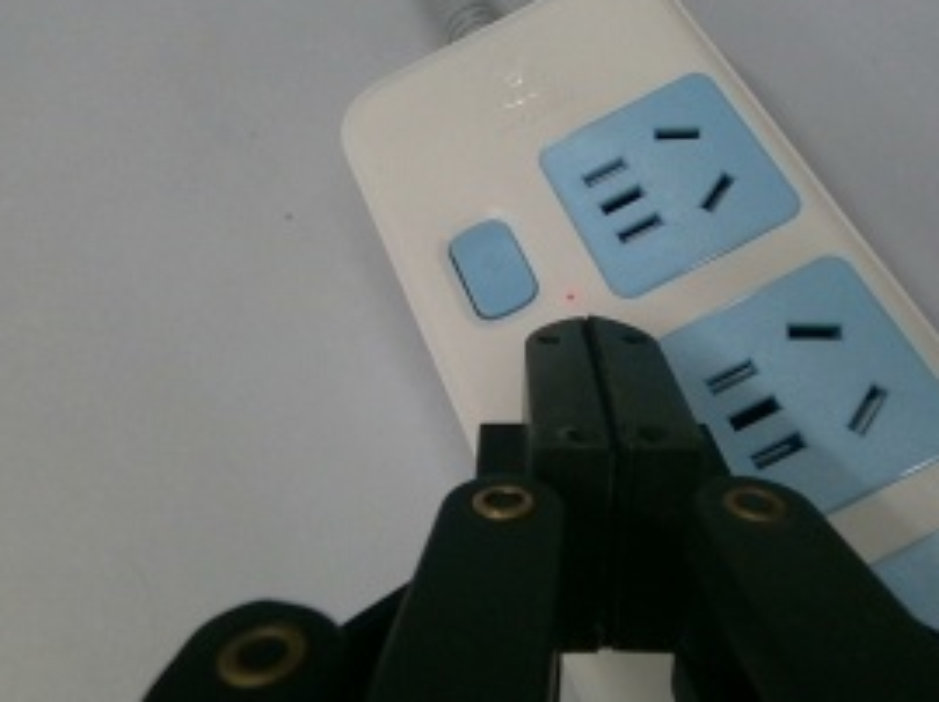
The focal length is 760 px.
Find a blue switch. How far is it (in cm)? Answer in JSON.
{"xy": [492, 272], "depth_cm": 12.8}
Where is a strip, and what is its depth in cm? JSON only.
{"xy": [467, 133], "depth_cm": 14.0}
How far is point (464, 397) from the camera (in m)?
0.122
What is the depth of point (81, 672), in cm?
14.5
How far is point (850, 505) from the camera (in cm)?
10.4
